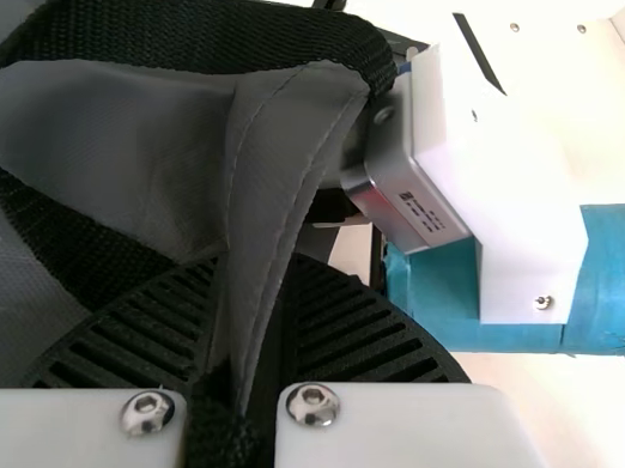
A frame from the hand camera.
* **depth diff the spot at pixel (619, 177) - the spot at pixel (471, 362):** 17.2 cm
* **additional distance the spot at pixel (602, 71) beyond the spot at pixel (563, 454):** 24.5 cm
* **the spot at pixel (606, 419) distance to camera:** 43.1 cm
